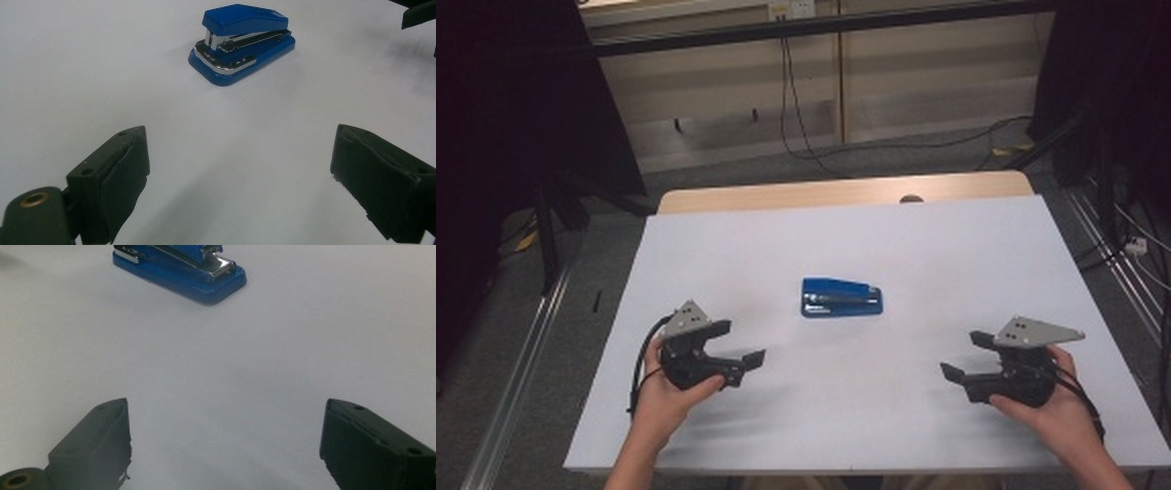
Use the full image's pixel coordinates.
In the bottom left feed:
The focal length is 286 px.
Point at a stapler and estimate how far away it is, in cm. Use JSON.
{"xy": [181, 265], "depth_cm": 22.8}
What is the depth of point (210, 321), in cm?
20.6
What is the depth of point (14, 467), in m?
0.144
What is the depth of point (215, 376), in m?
0.172
